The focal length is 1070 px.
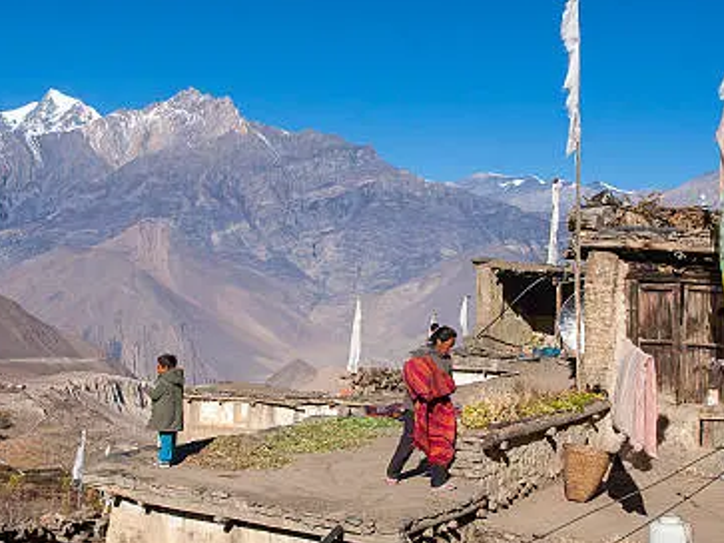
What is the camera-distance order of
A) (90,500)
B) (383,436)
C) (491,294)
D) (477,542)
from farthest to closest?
(90,500) > (491,294) > (383,436) > (477,542)

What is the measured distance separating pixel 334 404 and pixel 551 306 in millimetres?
8556

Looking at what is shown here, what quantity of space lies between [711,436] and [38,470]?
107ft

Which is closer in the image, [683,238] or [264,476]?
[264,476]

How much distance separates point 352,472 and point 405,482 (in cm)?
73

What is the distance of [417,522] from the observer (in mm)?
9884

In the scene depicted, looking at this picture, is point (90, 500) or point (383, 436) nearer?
point (383, 436)

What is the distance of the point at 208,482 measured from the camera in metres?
11.0

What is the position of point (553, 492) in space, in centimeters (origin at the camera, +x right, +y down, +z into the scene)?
(258, 297, 1435)

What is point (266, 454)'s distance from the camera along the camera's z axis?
1277 cm

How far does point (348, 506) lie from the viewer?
10203mm

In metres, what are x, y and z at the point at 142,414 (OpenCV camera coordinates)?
(-15.17, 9.87, 74.22)

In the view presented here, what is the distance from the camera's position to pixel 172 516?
1091cm

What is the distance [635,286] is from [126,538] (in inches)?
412

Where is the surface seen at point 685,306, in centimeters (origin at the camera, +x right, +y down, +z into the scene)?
(542, 59, 1788)

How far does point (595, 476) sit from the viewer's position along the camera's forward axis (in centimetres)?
1387

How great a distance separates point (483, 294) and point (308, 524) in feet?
57.7

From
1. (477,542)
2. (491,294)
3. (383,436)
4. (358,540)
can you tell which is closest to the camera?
(358,540)

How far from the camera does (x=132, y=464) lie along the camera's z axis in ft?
38.8

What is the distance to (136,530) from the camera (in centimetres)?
1109

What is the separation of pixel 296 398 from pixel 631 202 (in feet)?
26.2

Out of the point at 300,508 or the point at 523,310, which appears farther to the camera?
the point at 523,310

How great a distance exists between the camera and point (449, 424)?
37.2 ft
